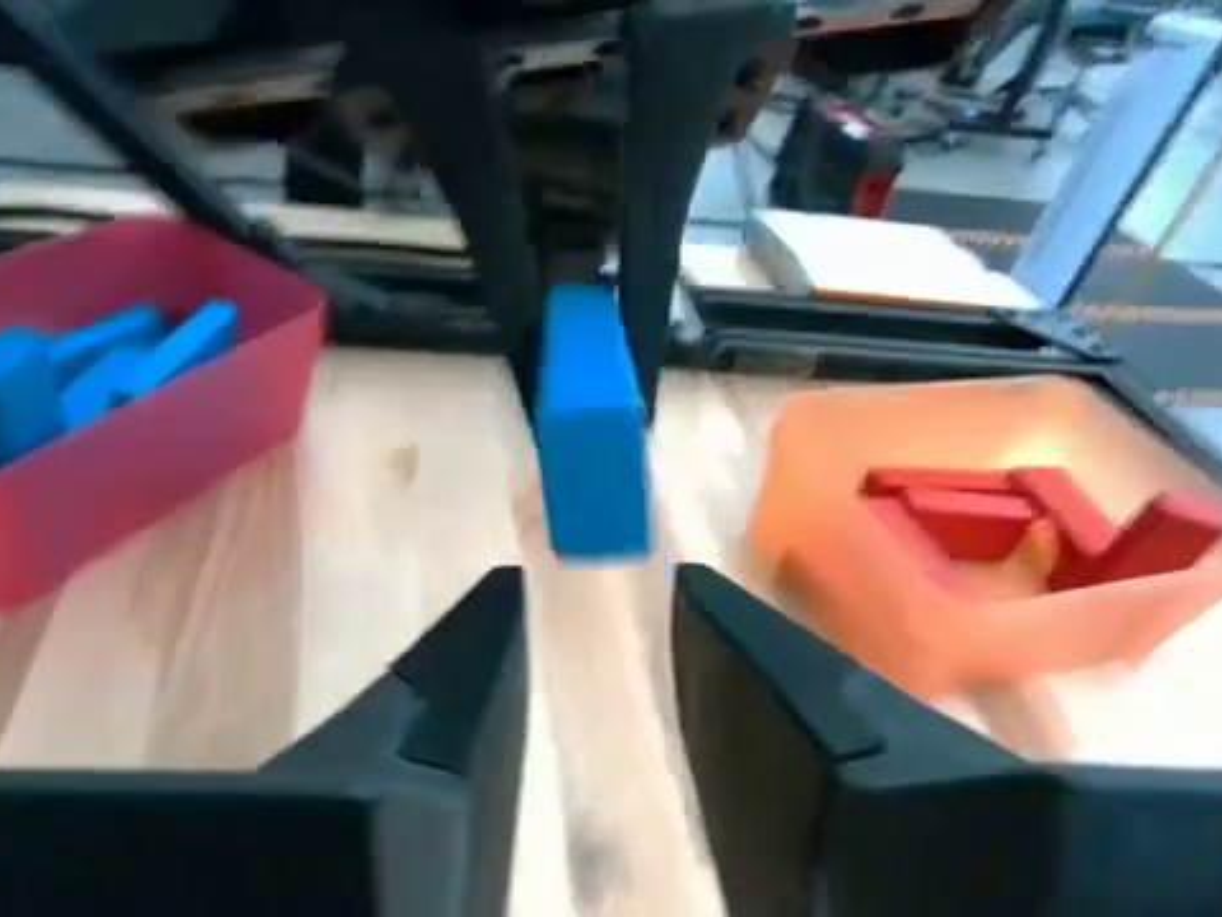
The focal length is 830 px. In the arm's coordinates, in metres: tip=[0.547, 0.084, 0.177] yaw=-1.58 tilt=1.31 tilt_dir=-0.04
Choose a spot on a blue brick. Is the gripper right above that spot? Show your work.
Blue brick: pixel (589, 398)
Spot straight below the gripper: below the picture
Error right in the picture: about -0.003 m
Error up in the picture: about 0.017 m
Picture right, in the arm's axes = (cos(yaw), sin(yaw)) = (cos(-1.58), sin(-1.58)) = (-0.009, -1.000)
Picture up, in the arm's axes = (-sin(yaw), cos(yaw)) = (1.000, -0.009)
Move = error right * picture right + error up * picture up = -0.003 * (-0.009, -1.000) + 0.017 * (1.000, -0.009) = (0.017, 0.003) m
Goal = tip + move = (0.547, 0.084) + (0.017, 0.003) = (0.564, 0.087) m
Length of the move = sqrt(0.017^2 + 0.003^2) = 0.017 m
Lined up (within 0.02 m)? 0.017 < 0.02, so yes
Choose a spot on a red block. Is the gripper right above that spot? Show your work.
Red block: pixel (973, 523)
Spot straight below the gripper: below the picture
Error right in the picture: about 0.220 m
Error up in the picture: about 0.217 m
Picture right, in the arm's axes = (cos(yaw), sin(yaw)) = (cos(-1.58), sin(-1.58)) = (-0.009, -1.000)
Picture up, in the arm's axes = (-sin(yaw), cos(yaw)) = (1.000, -0.009)
Move = error right * picture right + error up * picture up = 0.220 * (-0.009, -1.000) + 0.217 * (1.000, -0.009) = (0.215, -0.222) m
Goal = tip + move = (0.547, 0.084) + (0.215, -0.222) = (0.762, -0.138) m
Length of the move = sqrt(0.215^2 + (-0.222)^2) = 0.309 m
Lined up (within 0.02 m)? 0.309 >= 0.02, so no
